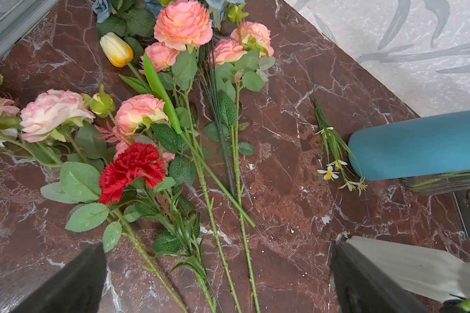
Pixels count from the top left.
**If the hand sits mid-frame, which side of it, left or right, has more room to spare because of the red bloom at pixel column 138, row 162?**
Right

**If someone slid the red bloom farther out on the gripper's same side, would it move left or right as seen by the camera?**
Left

